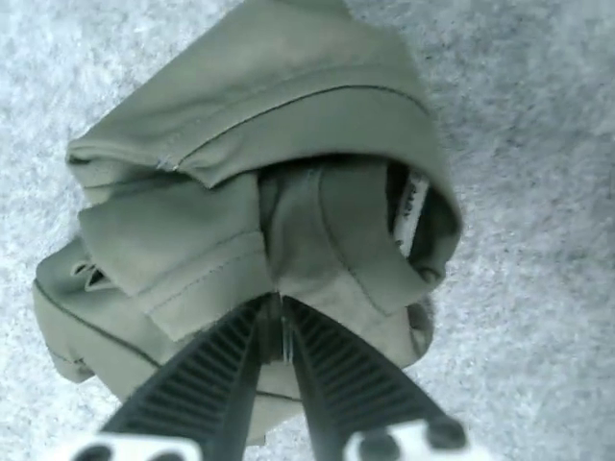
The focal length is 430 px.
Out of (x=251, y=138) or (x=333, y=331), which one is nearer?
(x=333, y=331)

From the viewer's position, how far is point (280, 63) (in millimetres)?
130

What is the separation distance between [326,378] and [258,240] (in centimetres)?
4.5

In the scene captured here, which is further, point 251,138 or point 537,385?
point 537,385

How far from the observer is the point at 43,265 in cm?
17.0

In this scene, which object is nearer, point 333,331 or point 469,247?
point 333,331

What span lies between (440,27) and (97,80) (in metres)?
0.131

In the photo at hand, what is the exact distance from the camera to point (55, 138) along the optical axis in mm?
177

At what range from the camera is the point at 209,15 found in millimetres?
160

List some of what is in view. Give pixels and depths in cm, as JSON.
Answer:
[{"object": "crumpled olive-green cloth shirt", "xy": [251, 163], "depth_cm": 12.8}]

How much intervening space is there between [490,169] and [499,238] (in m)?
0.030

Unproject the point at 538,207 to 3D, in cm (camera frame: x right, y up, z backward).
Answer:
(9.5, 1.0, -17.7)

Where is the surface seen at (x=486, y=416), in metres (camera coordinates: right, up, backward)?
(0.086, -0.088, -0.207)

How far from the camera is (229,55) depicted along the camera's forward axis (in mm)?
139

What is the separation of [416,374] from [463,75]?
0.131m

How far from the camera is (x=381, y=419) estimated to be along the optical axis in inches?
3.27

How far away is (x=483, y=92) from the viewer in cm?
16.3

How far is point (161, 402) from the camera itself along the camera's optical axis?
87 mm
